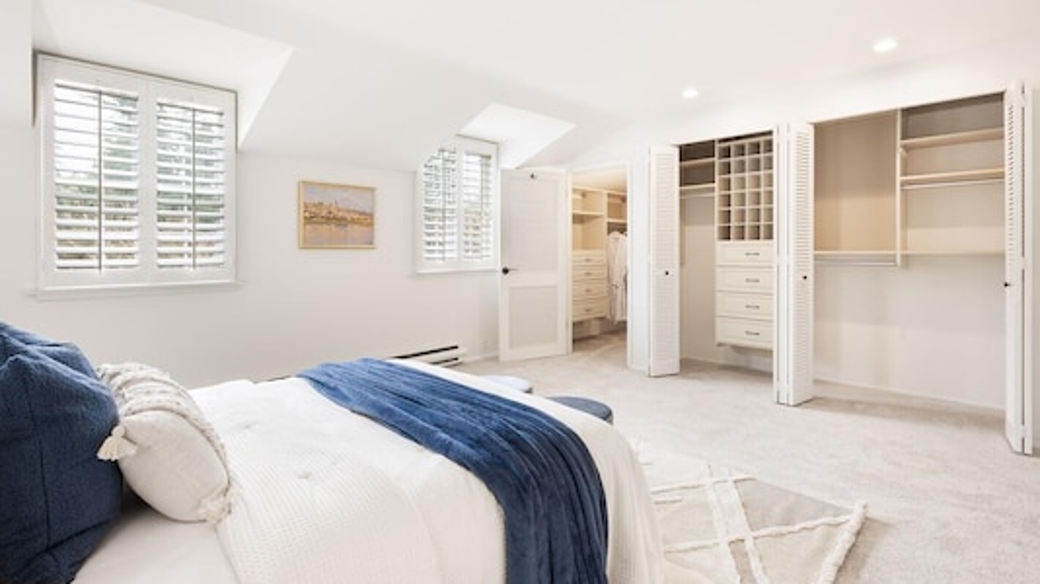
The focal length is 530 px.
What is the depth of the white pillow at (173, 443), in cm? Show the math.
Edges: (166, 373), (166, 517)
Physical size ≈ 30.8 cm
Size in the image = 517 - 373 = 144 px
Distance from the camera = focal length * physical size / size in the image = 530 * 30.8 / 144 = 113.4 cm
